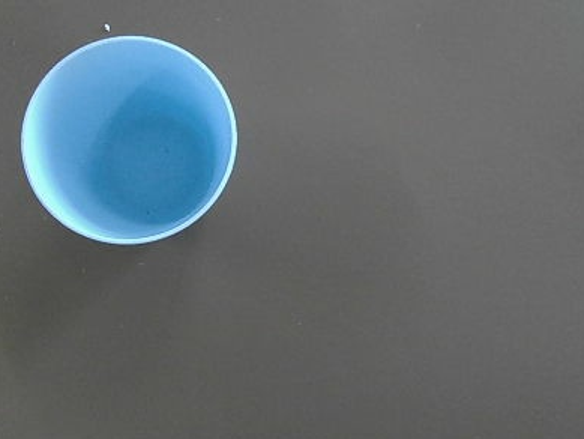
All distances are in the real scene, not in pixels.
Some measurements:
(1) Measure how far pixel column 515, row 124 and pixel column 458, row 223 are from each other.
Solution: 5.8 centimeters
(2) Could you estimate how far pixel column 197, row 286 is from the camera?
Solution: 32.9 centimeters
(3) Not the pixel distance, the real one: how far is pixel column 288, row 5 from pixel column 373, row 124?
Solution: 7.2 centimeters
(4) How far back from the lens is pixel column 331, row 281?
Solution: 33.4 centimeters
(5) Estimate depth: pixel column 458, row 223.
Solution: 34.0 centimeters
